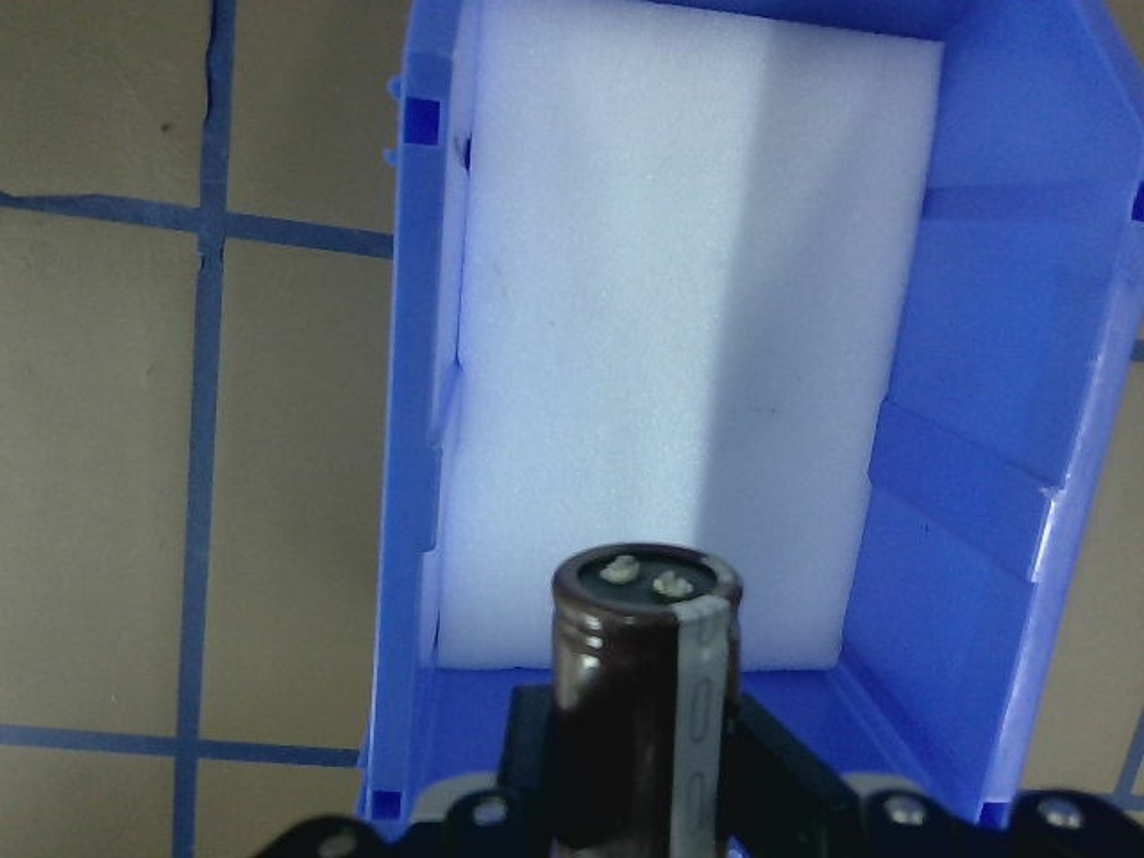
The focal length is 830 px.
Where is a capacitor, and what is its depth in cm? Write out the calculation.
Location: (646, 626)
Opposite edges: (555, 700), (737, 700)
Size in the image = 737 − 555 = 182 px
Actual size ≈ 2.9 cm
Depth = focal length × actual size / size in the image = 830 × 2.9 / 182 = 13.2 cm
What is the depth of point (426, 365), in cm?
22.4
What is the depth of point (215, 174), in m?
0.32
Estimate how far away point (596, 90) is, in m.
0.31
